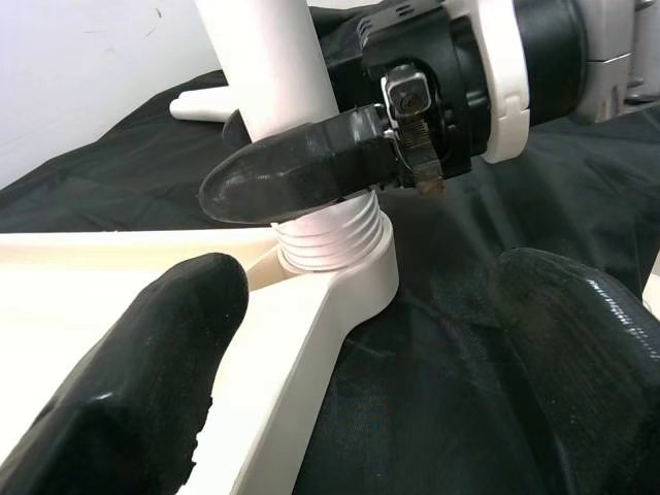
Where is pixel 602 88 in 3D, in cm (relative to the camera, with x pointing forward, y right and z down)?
(12.7, 8.1, -4.7)

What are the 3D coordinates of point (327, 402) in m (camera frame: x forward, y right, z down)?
(0.178, -0.003, 0.068)

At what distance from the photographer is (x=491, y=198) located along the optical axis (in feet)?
0.830

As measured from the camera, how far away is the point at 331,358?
0.184 metres

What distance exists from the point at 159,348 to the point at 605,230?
8.72 inches

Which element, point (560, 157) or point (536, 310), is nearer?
point (536, 310)

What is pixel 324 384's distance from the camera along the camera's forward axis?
178mm

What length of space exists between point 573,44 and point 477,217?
0.130m

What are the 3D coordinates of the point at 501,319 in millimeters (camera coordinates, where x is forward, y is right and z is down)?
(97, 39, 18)

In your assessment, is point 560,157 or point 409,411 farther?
point 560,157

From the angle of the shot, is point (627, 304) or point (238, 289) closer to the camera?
point (627, 304)

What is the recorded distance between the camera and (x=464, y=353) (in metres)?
0.180

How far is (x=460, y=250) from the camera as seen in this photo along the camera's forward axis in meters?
0.229

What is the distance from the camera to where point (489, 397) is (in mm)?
162

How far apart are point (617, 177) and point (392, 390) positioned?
180mm

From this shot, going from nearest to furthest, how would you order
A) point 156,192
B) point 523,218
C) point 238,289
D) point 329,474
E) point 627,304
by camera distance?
point 627,304 → point 238,289 → point 329,474 → point 523,218 → point 156,192

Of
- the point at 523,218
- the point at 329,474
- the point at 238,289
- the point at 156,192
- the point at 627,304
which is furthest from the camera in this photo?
the point at 156,192

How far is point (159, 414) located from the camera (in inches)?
2.39

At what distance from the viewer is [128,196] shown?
15.07 inches

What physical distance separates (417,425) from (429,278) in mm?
79

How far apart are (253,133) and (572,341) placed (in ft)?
0.406

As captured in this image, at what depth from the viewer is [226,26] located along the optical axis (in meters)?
0.139

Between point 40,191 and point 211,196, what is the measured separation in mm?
418
